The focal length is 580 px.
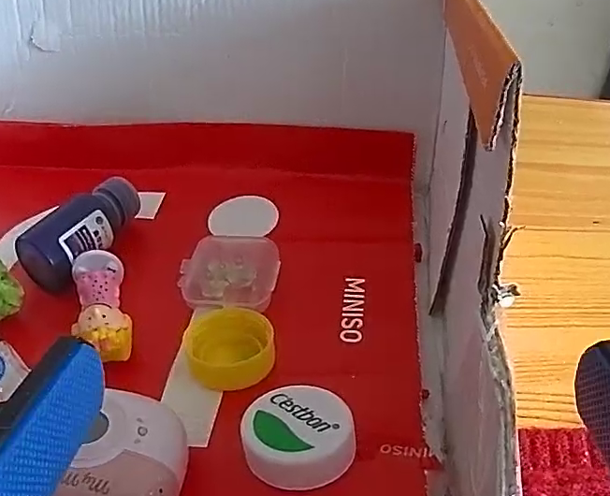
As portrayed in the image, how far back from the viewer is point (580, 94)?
125.0cm

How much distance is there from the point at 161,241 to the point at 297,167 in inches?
2.98

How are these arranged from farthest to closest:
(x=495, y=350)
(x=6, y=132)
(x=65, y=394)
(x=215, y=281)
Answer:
(x=6, y=132) → (x=215, y=281) → (x=495, y=350) → (x=65, y=394)

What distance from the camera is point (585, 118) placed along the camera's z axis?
0.361 m

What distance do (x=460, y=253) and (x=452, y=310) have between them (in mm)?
21

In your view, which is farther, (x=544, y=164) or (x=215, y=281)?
(x=544, y=164)

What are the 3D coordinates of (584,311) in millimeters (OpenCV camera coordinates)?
(116, 29, 221)

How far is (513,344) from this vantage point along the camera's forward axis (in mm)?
209

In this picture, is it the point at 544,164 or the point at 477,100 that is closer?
the point at 477,100

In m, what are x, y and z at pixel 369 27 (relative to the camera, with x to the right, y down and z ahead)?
(0.027, -0.095, 0.237)

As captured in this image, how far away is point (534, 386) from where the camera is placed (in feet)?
0.632

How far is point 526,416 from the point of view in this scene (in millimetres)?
183

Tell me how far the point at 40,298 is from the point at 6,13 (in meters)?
0.149

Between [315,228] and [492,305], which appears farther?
[315,228]

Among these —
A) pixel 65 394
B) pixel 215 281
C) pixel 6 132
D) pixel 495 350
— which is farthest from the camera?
pixel 6 132

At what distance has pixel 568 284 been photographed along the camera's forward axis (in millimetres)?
234

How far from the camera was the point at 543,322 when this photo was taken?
0.716 feet

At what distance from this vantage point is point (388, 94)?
25.3 centimetres

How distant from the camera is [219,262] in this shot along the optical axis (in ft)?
0.730

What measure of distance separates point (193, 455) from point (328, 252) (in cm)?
10.8

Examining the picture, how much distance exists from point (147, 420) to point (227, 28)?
0.177 metres

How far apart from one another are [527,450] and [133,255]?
6.94 inches

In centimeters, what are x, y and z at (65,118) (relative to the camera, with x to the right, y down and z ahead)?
(-12.7, -6.5, 28.2)
